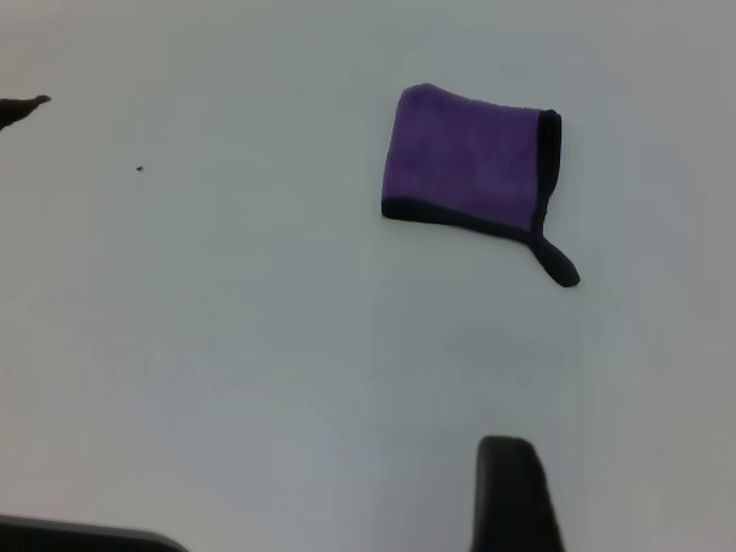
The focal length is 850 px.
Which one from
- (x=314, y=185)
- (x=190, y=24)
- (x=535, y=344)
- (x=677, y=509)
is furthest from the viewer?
(x=190, y=24)

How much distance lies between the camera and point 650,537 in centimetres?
47.2

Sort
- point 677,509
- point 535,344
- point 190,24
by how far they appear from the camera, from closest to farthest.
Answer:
point 677,509, point 535,344, point 190,24

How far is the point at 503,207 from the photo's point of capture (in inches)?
22.63

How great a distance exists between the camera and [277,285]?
544 millimetres

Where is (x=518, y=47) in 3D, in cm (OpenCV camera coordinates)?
(11.8, -17.9, 67.2)

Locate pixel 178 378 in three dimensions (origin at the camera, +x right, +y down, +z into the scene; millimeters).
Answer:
(-112, 60, 506)

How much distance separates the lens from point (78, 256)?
1.796 feet

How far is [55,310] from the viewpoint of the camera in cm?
52.6

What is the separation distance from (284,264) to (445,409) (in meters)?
0.140

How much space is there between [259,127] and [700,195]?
31.3 centimetres

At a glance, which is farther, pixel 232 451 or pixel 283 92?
pixel 283 92

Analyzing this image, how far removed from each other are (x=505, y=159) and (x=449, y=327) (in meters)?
0.133

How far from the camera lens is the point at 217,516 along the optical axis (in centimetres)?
46.4

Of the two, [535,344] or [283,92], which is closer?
[535,344]

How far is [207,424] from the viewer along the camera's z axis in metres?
0.492

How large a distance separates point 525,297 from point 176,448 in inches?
9.20

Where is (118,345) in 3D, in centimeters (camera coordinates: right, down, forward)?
(-15.0, 4.2, 51.5)

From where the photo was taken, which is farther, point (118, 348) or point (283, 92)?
point (283, 92)

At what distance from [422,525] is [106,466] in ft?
0.581

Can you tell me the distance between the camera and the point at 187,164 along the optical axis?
0.592 metres

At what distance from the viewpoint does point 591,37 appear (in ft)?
2.238

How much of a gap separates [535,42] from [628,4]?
0.093 meters
